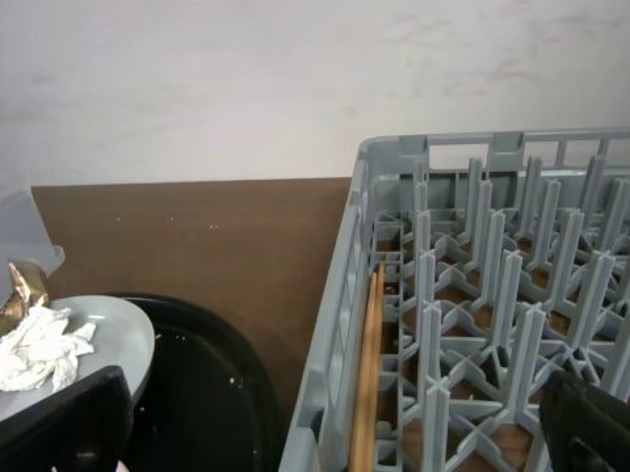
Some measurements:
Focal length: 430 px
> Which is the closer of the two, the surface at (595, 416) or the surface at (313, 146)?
the surface at (595, 416)
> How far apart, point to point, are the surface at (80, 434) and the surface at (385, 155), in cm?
41.9cm
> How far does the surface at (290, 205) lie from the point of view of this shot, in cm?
57.6cm
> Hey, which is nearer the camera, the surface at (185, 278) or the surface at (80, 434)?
the surface at (80, 434)
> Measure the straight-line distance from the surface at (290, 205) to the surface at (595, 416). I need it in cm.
51.5cm
